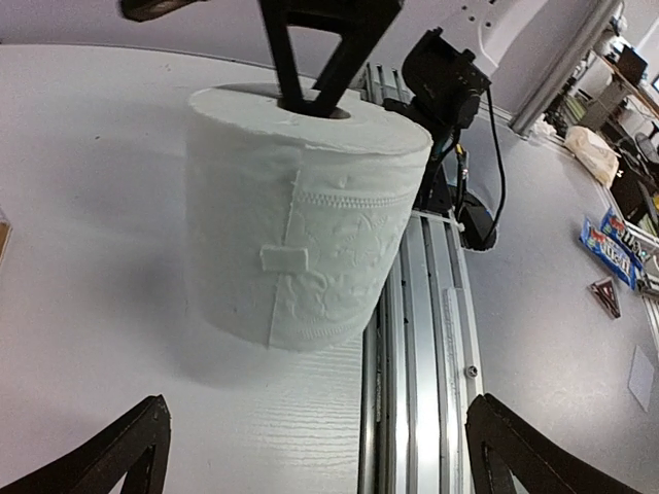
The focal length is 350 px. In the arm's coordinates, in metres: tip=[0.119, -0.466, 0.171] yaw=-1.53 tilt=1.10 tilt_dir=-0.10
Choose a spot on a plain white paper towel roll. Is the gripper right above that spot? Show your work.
Plain white paper towel roll: at (301, 200)
Going straight down, the gripper lands at: (261, 445)
Gap right in the image ≈ -0.010 m (measured in the arm's xy plane; from this camera angle, the point appears right of the landing spot)
Gap up in the image ≈ 0.070 m
Image right, in the arm's axes = (cos(yaw), sin(yaw)) = (cos(-1.53), sin(-1.53)) = (0.041, -0.999)
Image up, in the arm's axes = (-sin(yaw), cos(yaw)) = (0.999, 0.041)
Move = gap right · image right + gap up · image up = -0.010 · (0.041, -0.999) + 0.070 · (0.999, 0.041) = (0.070, 0.013) m
New position = tip + move = (0.119, -0.466) + (0.070, 0.013) = (0.189, -0.453) m
Distance to move = √(0.070² + 0.013²) = 0.071 m
Lined up (within 0.02 m)? 0.071 ≥ 0.02, so no
